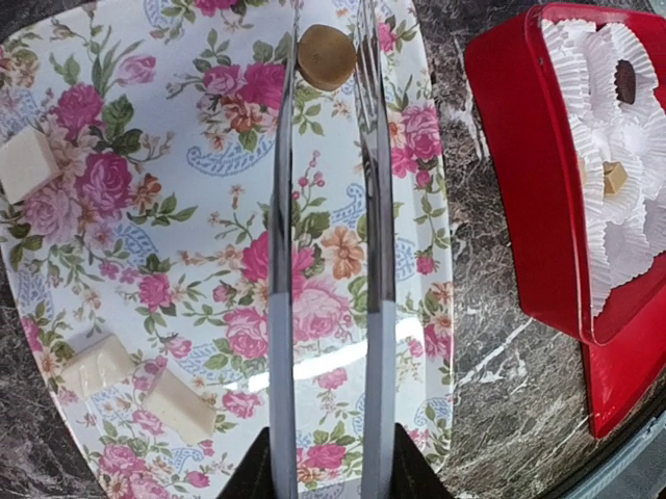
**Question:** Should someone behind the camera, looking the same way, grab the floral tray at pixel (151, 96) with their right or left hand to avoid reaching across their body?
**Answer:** left

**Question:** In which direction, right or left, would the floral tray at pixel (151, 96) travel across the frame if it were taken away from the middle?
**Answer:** left

